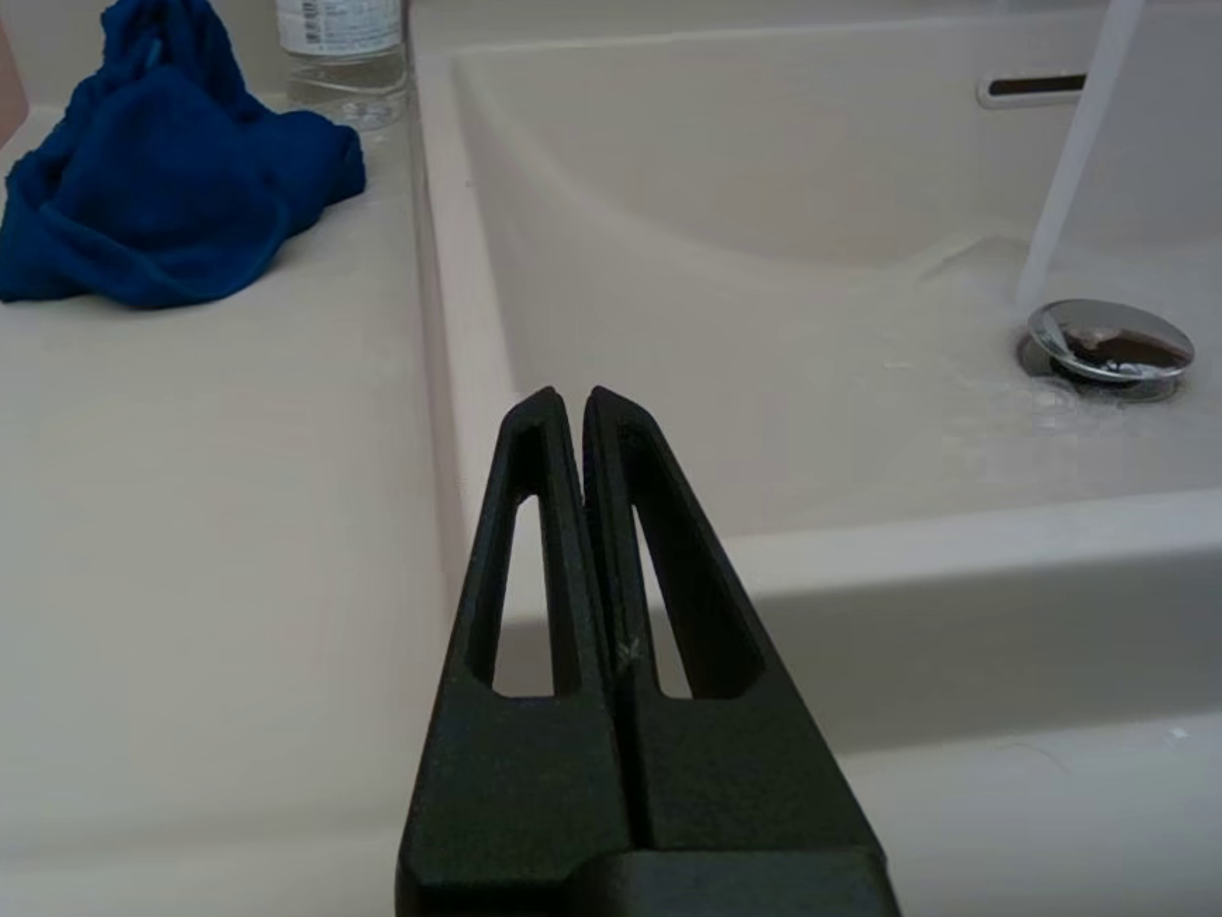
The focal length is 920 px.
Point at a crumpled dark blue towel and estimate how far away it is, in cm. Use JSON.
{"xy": [162, 175], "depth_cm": 34.6}
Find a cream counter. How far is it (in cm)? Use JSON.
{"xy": [16, 505], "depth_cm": 26.8}
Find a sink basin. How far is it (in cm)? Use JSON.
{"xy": [788, 225], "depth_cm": 46.4}
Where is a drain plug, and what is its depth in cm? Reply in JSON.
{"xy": [1110, 345], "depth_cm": 41.2}
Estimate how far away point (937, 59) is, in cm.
44.1
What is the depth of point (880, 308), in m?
0.456
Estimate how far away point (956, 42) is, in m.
0.439
